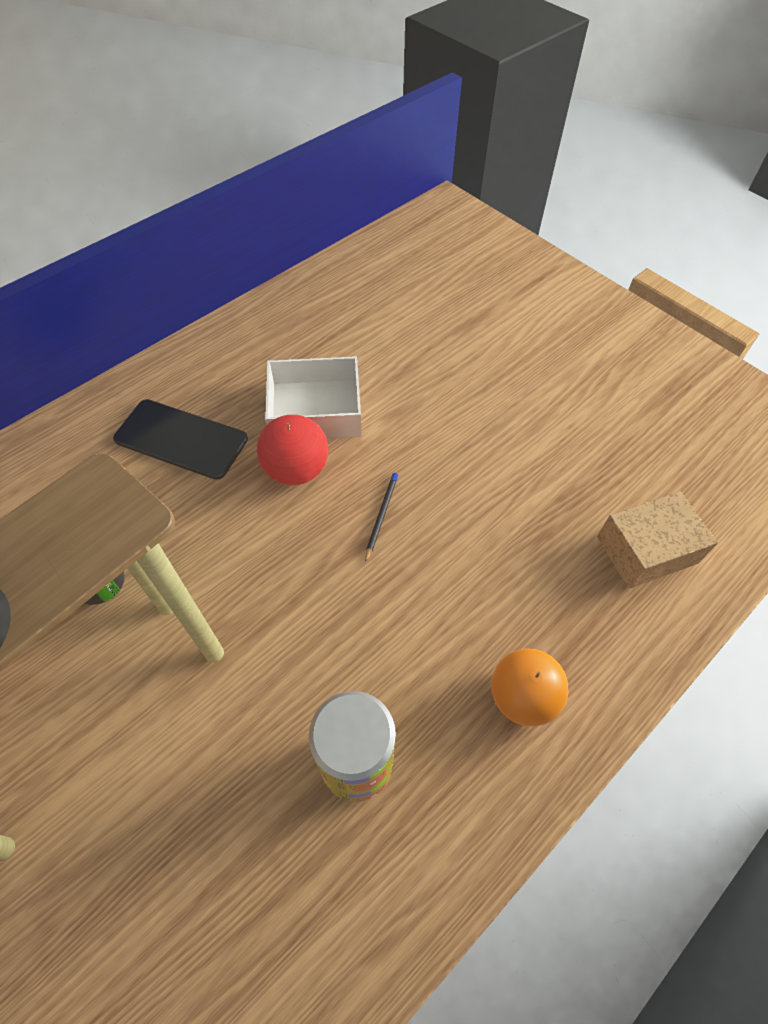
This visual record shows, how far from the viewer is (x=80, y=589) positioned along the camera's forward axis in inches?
16.49

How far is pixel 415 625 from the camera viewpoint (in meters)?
0.659

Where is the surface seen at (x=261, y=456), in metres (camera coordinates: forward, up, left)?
(0.705, 0.061, 0.135)

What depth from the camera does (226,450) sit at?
764mm

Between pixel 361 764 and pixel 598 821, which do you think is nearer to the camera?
pixel 361 764

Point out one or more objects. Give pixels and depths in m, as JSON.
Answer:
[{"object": "box", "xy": [655, 539], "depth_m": 0.658}, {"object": "can", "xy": [353, 745], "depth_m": 0.480}]

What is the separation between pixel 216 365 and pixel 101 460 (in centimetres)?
40.5

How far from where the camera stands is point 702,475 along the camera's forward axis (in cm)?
75.9

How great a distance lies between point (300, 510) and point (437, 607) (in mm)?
192

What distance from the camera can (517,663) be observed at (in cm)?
57.7

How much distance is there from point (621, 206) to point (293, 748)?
2.400 meters

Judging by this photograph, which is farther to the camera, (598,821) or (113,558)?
(598,821)

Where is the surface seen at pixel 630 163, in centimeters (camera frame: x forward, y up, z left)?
(249.1, 135.3, -95.7)

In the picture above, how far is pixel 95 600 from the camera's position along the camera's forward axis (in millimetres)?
656

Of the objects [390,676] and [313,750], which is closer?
[313,750]

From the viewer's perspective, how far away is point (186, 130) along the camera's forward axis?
8.519ft

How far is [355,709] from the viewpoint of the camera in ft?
1.620

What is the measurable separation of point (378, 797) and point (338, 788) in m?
0.072
